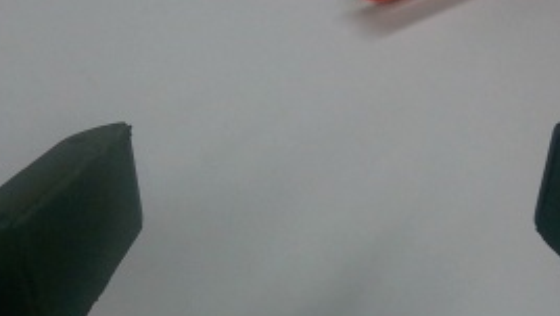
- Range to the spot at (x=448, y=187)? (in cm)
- Roughly 21 centimetres.
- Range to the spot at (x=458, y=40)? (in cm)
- Roughly 27 centimetres.
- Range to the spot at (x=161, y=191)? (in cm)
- Roughly 19 centimetres.
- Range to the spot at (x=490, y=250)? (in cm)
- Roughly 19 centimetres.
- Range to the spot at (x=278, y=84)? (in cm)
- Roughly 23 centimetres.
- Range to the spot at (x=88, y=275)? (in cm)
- Roughly 8 centimetres.
